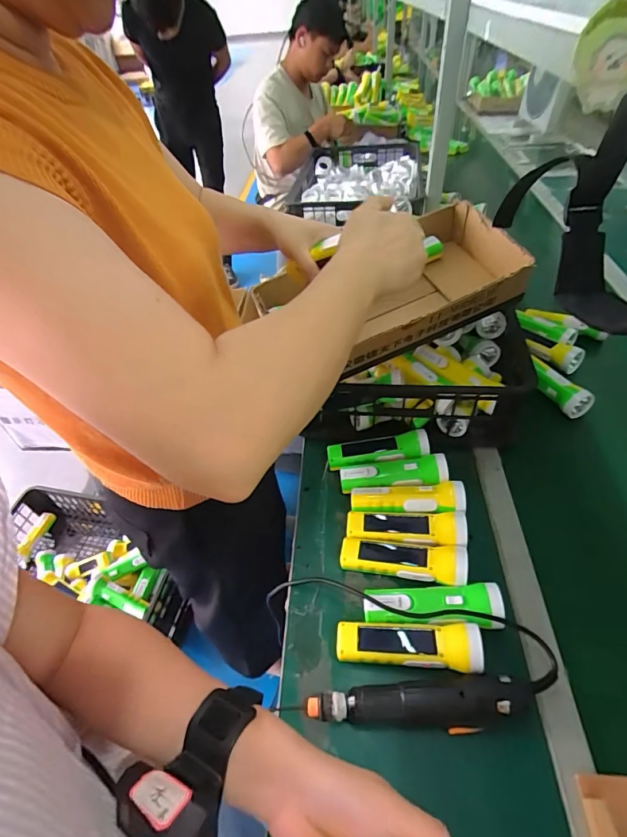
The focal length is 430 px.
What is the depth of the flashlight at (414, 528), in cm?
62.4
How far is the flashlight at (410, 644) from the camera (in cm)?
51.9
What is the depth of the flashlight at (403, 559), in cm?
59.0
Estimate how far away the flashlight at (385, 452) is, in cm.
72.1
